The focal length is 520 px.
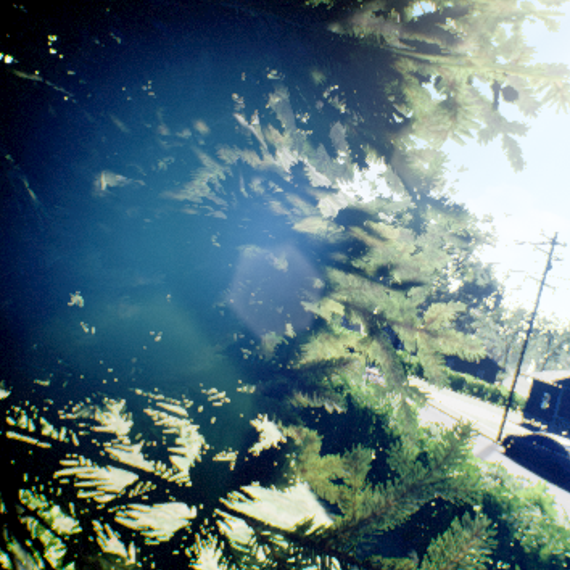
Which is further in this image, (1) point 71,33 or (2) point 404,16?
(1) point 71,33

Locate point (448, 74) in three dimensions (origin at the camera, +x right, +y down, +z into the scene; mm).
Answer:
(861, -1109, 2507)

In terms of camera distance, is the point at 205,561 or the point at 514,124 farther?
the point at 205,561

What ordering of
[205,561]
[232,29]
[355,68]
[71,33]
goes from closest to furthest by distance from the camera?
[355,68] < [232,29] < [71,33] < [205,561]

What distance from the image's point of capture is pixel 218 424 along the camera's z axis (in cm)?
244

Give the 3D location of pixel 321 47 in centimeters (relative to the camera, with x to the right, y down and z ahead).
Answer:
(22, -148, 305)

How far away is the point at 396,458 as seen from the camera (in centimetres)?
240

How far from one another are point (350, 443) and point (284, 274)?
26.5 feet

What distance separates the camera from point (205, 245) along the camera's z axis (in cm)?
501

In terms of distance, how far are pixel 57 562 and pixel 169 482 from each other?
4.41 m

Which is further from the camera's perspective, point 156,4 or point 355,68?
point 156,4

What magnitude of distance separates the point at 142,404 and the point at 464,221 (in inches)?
79.7

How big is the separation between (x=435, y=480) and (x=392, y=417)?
29.3ft

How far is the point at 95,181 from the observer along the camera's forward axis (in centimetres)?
534

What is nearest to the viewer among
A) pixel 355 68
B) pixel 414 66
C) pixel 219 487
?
pixel 219 487

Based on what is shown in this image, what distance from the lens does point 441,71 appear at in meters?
2.52

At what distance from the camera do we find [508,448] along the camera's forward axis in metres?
24.5

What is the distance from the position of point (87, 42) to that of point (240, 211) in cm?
554

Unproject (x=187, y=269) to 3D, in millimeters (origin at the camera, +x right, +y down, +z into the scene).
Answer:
(-904, -178, 5189)

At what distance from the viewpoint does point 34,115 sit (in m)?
4.96

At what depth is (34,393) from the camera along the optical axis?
2335 millimetres

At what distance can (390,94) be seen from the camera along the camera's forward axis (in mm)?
2852

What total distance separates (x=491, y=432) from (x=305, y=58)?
31682 millimetres
